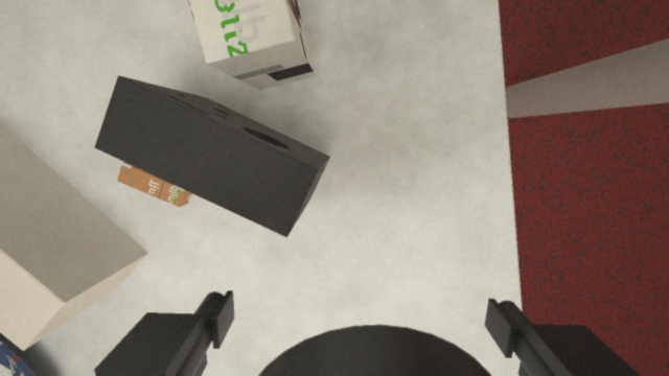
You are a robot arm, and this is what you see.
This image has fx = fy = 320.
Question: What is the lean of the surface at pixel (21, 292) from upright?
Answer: ~90 deg

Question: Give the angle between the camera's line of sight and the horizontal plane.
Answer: ~80 deg

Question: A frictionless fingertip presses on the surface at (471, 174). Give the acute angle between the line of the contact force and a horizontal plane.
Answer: ~90 deg

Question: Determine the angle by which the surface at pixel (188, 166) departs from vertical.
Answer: ~90 deg

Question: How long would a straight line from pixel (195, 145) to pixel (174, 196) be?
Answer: ~109 mm

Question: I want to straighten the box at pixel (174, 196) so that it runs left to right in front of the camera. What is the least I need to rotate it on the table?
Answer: ~23 deg

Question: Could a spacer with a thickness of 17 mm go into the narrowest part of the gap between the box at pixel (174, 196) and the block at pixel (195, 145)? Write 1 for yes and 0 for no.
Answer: 1

